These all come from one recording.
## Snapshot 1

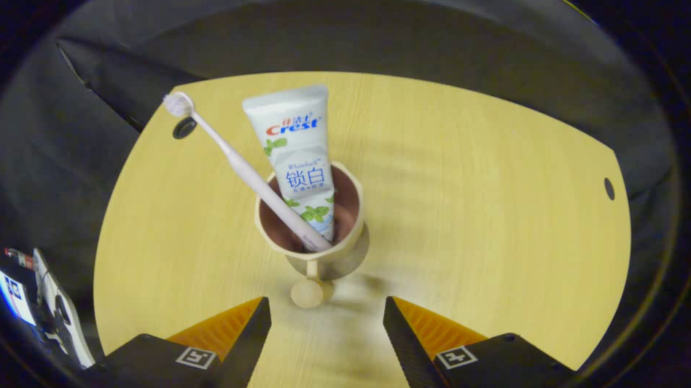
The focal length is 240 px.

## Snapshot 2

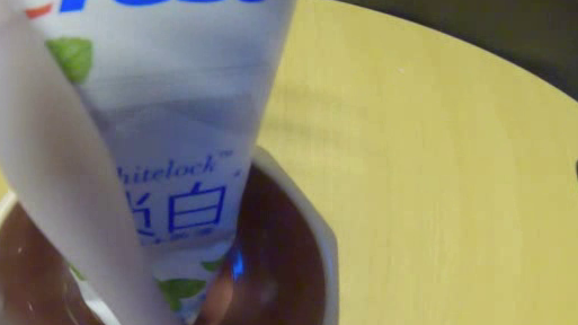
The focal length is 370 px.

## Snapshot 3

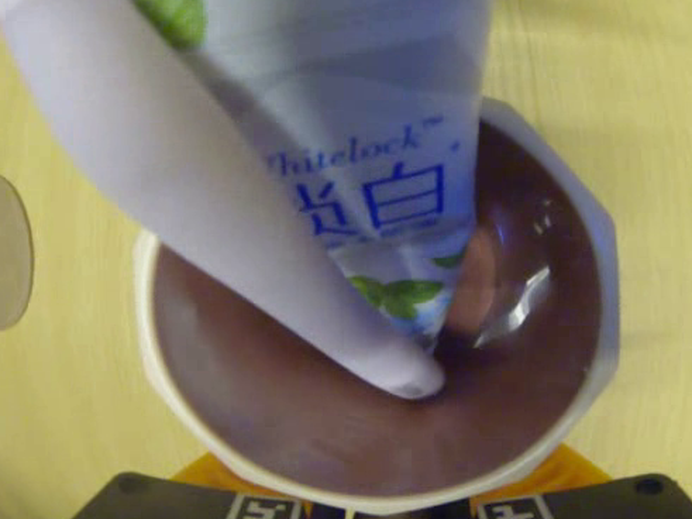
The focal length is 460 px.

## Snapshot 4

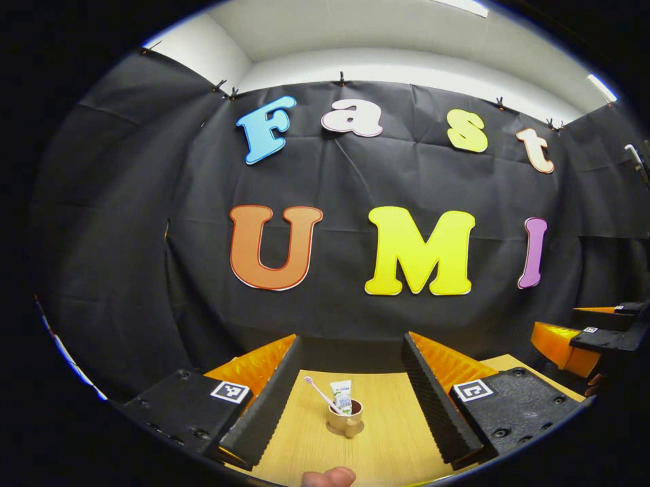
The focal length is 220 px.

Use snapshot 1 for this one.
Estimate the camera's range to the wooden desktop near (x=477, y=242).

about 0.256 meters

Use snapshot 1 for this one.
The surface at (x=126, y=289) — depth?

about 0.233 meters

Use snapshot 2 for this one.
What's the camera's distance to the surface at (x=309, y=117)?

about 0.288 meters

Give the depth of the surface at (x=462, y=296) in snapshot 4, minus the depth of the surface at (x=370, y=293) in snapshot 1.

0.331 meters

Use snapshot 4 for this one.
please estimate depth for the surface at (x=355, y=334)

about 0.610 meters

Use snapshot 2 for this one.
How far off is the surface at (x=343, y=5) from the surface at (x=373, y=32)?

about 0.047 meters

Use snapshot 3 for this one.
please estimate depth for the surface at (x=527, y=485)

about 0.074 meters

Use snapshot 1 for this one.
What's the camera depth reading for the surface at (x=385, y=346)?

about 0.210 meters

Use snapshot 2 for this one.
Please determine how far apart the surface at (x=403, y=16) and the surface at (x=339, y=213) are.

about 0.290 meters

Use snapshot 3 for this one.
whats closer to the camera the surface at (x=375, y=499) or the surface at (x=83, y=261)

the surface at (x=375, y=499)

